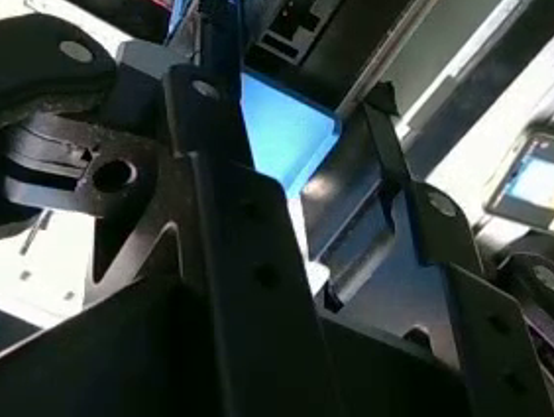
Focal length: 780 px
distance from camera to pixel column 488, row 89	13.7 inches
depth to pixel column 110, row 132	4.2 inches
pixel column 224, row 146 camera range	4.1 inches
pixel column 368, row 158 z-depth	5.4 inches
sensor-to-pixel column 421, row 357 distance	3.7 inches
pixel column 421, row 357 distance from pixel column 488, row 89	10.8 inches
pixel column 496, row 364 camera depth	3.6 inches
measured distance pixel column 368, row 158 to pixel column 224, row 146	1.6 inches
